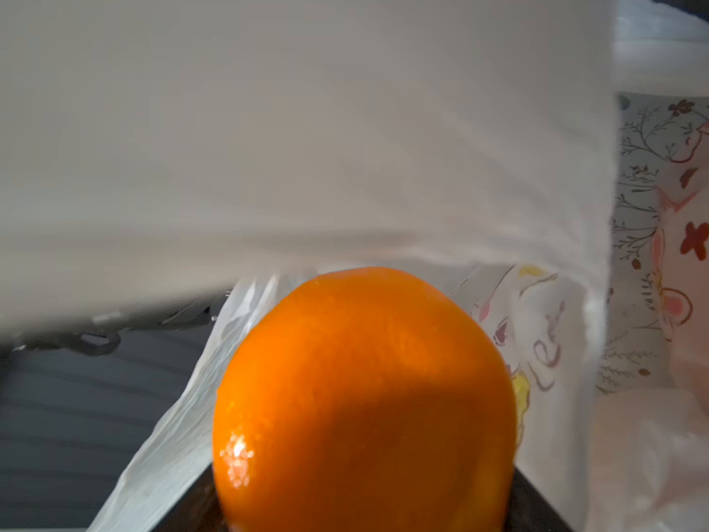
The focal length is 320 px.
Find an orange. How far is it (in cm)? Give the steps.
Pixel: (366, 410)
Edges: (214, 416), (514, 416)
Size in the image = 514 - 214 = 300 px
Physical size ≈ 6.1 cm
Depth = focal length · physical size / size in the image = 320 · 6.1 / 300 = 6.5 cm
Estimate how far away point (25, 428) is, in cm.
54.4
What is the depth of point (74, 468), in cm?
60.1
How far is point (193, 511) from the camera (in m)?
0.067
